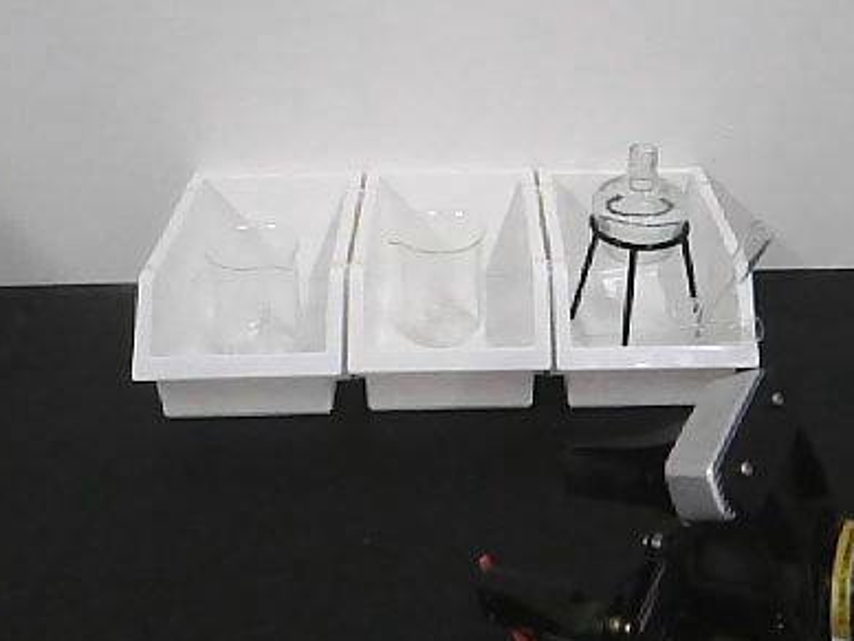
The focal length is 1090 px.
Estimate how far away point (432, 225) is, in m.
1.008
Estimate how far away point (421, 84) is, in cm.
96.9
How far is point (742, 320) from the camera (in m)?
0.834
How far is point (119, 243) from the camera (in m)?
1.023
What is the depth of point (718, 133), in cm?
99.4
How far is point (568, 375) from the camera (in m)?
0.833
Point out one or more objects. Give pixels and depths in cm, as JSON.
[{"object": "small glass tube", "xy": [742, 272], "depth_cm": 83.7}, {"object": "round glass flask", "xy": [643, 205], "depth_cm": 89.4}, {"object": "black wire tripod stand", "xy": [630, 269], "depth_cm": 101.8}]
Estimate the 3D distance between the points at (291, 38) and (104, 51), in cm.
16.4
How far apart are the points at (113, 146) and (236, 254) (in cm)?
14.7
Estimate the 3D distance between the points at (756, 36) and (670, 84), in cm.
8.6
